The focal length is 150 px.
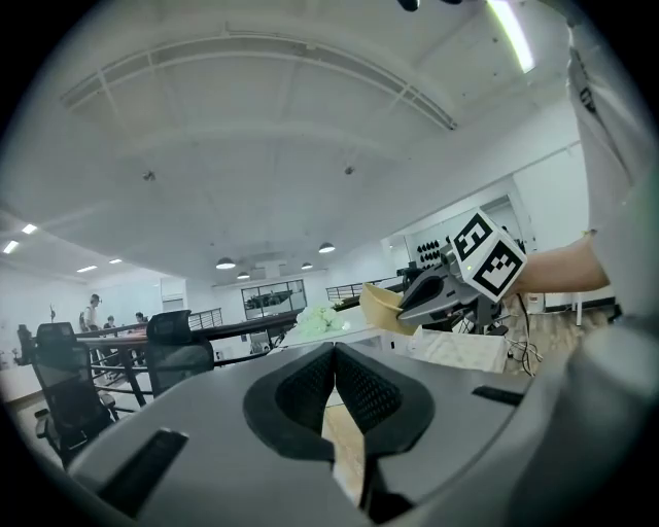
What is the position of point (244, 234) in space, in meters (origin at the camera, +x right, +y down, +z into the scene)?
(-2.791, -0.983, 4.566)

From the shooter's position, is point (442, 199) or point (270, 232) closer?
point (442, 199)

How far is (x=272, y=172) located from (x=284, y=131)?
96.1cm

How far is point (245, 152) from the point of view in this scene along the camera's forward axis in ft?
7.17

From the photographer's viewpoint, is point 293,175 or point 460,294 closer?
point 460,294

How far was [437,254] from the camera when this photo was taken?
4.65 m

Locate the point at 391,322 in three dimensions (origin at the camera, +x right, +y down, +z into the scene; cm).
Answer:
(10.4, 10.0, 25.0)

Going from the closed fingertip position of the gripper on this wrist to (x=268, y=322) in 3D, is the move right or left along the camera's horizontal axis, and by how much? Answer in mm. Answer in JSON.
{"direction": "left", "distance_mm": 420}

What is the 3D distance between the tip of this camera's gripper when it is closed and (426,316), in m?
0.17

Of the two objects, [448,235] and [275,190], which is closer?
[275,190]

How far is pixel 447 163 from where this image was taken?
2.31 m

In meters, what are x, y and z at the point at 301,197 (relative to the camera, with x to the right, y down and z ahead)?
(-0.779, -1.736, 3.759)

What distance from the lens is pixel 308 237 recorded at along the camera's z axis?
5684 millimetres

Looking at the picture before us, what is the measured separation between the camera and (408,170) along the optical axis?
3114 mm

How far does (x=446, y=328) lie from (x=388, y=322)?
0.81 metres

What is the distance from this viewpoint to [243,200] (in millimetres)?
3303

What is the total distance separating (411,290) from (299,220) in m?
4.82

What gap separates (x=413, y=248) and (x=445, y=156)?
344.6 cm

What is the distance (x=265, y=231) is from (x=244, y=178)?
2.16 metres

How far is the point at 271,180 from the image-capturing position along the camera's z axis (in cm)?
301.4

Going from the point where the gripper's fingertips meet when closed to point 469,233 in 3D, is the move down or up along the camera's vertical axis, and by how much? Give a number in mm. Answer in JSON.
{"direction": "up", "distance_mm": 95}

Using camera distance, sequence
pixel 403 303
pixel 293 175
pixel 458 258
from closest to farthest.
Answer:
pixel 458 258
pixel 403 303
pixel 293 175

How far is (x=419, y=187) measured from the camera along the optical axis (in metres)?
2.98

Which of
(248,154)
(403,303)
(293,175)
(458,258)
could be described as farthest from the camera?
(293,175)

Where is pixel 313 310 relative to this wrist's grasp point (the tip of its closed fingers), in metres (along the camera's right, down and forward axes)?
(-0.066, 0.093, 0.375)

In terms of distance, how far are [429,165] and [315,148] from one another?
237.3 centimetres

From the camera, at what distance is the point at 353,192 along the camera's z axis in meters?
4.00
